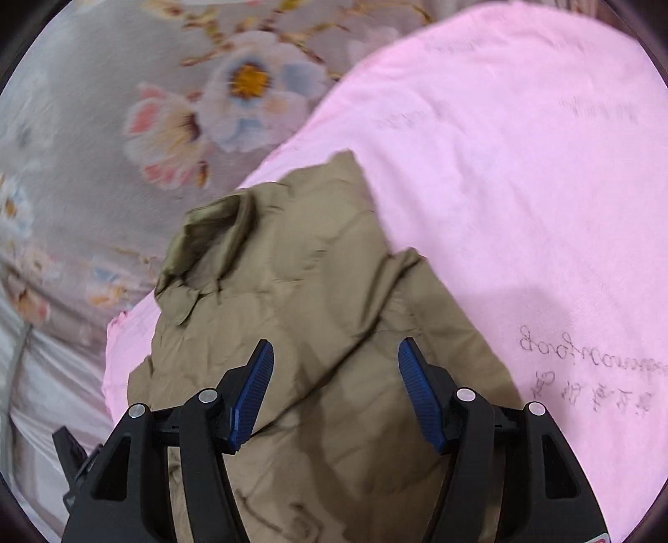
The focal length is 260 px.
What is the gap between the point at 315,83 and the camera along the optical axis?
1.136 ft

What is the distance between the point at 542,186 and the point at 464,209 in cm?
6.5

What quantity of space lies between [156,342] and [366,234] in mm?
444

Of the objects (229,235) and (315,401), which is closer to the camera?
(315,401)

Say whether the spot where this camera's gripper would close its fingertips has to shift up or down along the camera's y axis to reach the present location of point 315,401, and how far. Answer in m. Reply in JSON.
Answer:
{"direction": "down", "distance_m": 0.036}

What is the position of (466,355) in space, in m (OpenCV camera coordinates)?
(0.063, 0.036, 0.109)

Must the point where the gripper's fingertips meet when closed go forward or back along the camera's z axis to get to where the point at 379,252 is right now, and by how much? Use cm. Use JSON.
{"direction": "forward", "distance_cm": 3.4}

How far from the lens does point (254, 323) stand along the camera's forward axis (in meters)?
0.22

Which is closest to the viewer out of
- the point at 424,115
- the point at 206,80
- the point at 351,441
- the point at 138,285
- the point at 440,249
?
the point at 351,441

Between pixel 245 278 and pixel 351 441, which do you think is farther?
pixel 245 278

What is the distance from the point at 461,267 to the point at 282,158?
35.4cm

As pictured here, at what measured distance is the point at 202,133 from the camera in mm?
348

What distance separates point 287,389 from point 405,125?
0.930ft

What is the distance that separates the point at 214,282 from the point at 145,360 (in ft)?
0.98

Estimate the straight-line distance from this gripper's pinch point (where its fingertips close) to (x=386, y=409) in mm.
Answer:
39

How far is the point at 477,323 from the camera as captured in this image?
0.432 ft

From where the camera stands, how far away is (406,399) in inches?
4.39

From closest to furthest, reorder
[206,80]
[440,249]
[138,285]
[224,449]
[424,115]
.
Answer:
[224,449]
[440,249]
[424,115]
[206,80]
[138,285]

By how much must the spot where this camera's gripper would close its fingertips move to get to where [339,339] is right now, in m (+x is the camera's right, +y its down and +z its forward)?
(0.001, -0.001, 0.026)

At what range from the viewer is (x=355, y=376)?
5.31 inches

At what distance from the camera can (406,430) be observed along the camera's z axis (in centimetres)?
10.4

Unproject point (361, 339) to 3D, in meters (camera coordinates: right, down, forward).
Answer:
(0.015, 0.034, 0.147)

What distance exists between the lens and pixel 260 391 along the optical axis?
95 millimetres

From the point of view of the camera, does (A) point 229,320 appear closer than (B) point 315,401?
No

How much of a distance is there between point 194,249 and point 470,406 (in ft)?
1.25

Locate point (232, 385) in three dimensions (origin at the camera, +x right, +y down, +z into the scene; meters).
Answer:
(-0.037, 0.038, 0.083)

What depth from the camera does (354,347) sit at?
147 millimetres
